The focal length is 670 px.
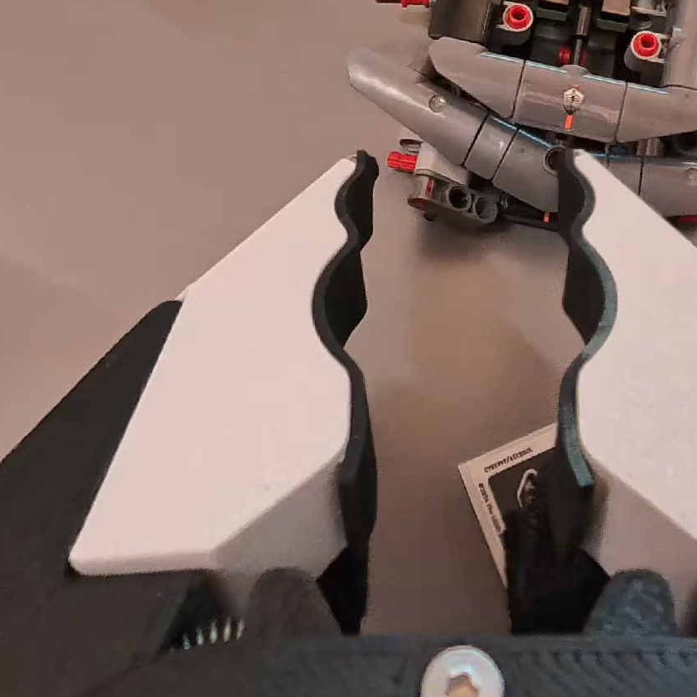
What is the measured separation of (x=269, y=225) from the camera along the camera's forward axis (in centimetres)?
11.0

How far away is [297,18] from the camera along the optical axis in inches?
7.85

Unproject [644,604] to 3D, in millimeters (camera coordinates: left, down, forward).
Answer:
(-26, 21, 59)

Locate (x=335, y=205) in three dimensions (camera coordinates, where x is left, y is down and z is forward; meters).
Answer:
(0.001, -0.025, 0.113)

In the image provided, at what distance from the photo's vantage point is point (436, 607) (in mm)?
163

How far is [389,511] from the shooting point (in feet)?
0.552

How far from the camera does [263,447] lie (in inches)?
3.07

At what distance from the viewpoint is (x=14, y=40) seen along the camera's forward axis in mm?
211

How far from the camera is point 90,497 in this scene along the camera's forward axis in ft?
0.251

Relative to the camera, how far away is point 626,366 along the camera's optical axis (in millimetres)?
79

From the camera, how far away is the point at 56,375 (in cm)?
18.8
